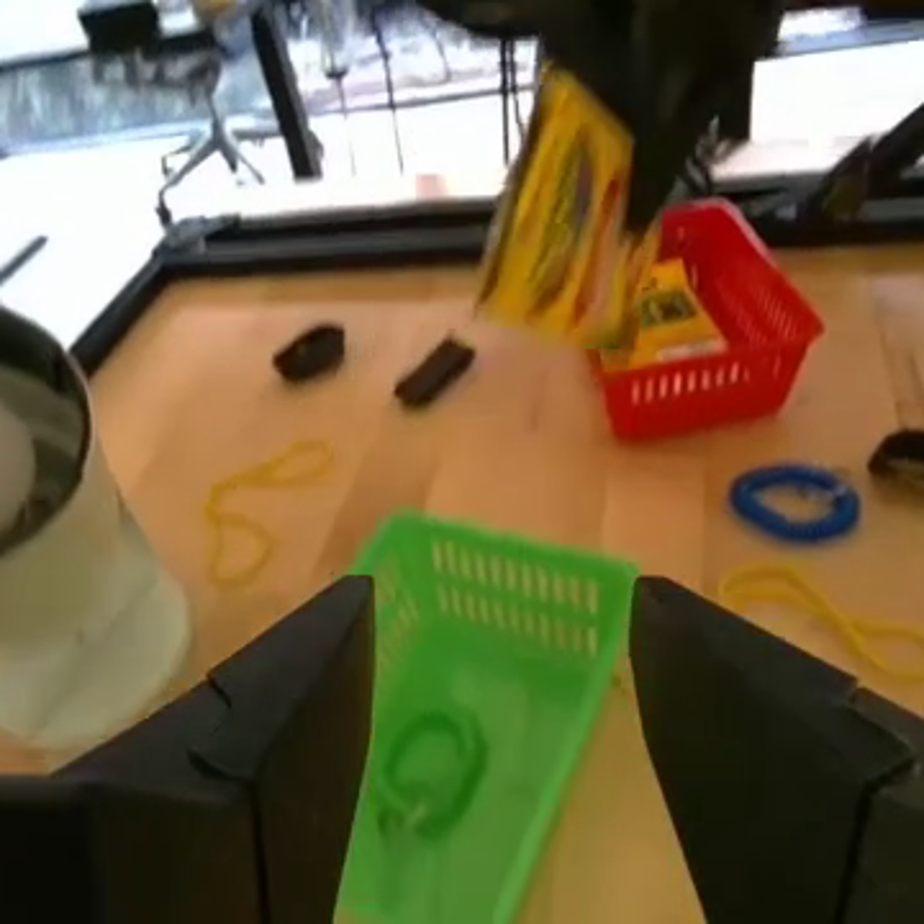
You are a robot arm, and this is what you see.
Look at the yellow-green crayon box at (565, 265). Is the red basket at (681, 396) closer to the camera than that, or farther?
farther
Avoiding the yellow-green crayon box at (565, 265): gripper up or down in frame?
down
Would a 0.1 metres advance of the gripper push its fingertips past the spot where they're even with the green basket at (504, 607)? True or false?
false
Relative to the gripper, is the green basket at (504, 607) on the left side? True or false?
false
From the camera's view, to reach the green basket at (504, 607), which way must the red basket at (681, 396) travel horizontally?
left
